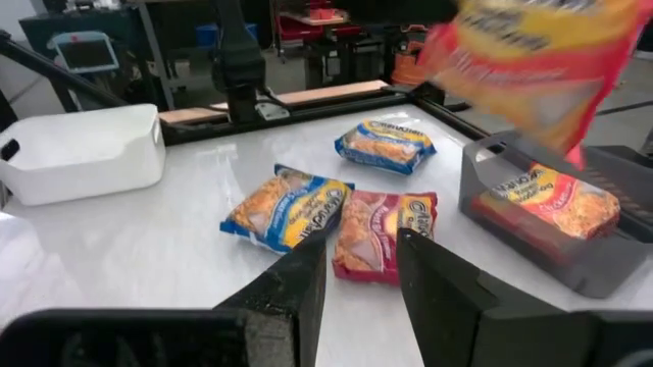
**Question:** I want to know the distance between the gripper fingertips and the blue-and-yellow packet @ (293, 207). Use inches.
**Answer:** 11.0 inches away.

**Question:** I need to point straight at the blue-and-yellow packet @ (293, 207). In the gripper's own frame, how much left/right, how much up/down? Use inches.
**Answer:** Shift 2.1 inches to the left and 4.1 inches down.

